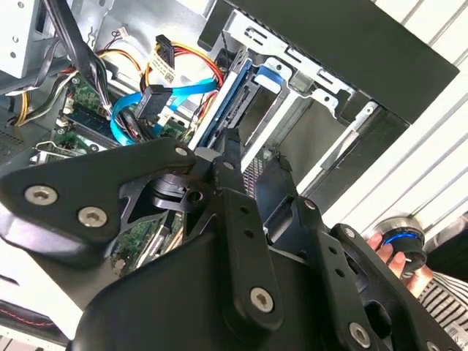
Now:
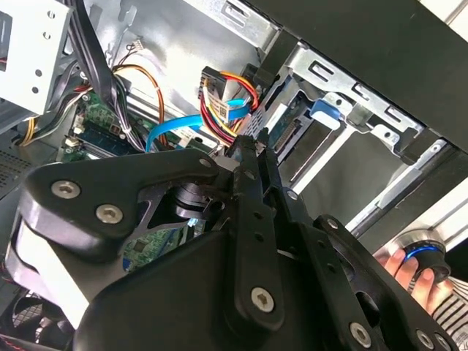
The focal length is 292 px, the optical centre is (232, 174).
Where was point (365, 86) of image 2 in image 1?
[295, 49]
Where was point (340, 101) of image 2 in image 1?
[280, 66]
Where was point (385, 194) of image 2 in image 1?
[328, 156]
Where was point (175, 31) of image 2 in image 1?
[158, 19]
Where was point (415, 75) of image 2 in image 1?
[338, 38]
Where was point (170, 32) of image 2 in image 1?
[152, 20]
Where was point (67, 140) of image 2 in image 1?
[58, 121]
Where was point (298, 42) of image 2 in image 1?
[234, 9]
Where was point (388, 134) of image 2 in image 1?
[327, 98]
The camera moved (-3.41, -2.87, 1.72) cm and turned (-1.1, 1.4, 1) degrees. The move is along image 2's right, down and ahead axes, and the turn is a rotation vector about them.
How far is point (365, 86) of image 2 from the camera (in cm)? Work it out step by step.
Match in image 1: (295, 49)
Lens distortion: small
With the camera's turn undone = (295, 49) rotated by (1.1, -1.4, -1) degrees = (286, 42)
Disparity in x = 286 - 365 = -79 px
Pixels from centre = 286 - 232 = 54 px
Depth = (focal length * move right - pixels from centre * move ahead) / disparity = (292 * (-3.41) - 54 * 1.72) / (-79) = (-995.72 - 92.88) / (-79) = -1088.6 / (-79) = 13.8 cm
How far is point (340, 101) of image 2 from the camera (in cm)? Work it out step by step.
Match in image 1: (280, 66)
Lens distortion: small
With the camera's turn undone = (280, 66) rotated by (1.1, -1.4, -1) degrees = (271, 59)
Disparity in x = 271 - 340 = -69 px
Pixels from centre = 271 - 232 = 39 px
Depth = (focal length * move right - pixels from centre * move ahead) / disparity = (292 * (-3.41) - 39 * 1.72) / (-69) = (-995.72 - 67.08) / (-69) = -1062.8 / (-69) = 15.4 cm
